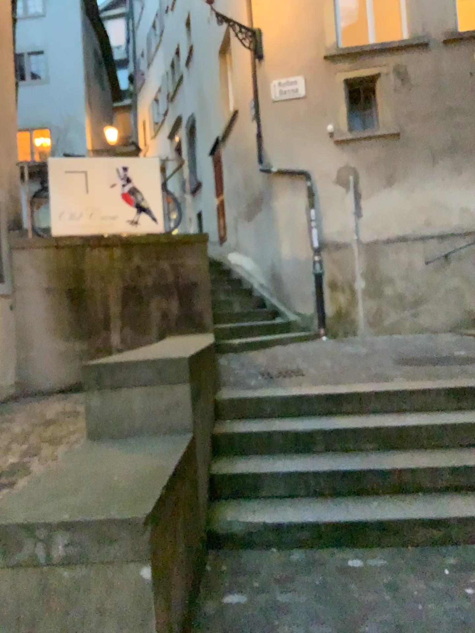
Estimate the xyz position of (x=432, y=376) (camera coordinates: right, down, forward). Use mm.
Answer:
(1401, 473, 3803)

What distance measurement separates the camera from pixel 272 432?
10.8ft

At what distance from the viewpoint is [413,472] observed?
2924 mm

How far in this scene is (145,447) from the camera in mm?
2154

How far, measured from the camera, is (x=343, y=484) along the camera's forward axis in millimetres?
2902

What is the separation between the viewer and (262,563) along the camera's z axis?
8.12 ft

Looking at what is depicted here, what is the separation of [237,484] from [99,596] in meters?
1.62

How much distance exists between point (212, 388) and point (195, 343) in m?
0.37

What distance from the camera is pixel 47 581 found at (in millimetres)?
1409

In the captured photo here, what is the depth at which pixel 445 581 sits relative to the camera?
89.0 inches

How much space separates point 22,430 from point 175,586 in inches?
103

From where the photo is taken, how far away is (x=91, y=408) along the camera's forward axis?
7.87 ft

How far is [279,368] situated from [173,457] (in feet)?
9.09

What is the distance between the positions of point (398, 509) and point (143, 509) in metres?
1.68

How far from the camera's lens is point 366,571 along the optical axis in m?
2.36

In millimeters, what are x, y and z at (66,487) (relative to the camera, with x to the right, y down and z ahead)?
(-544, 570, 1712)

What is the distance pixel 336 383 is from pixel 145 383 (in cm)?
182

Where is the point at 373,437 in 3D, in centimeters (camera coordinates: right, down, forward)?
(82, 77, 319)
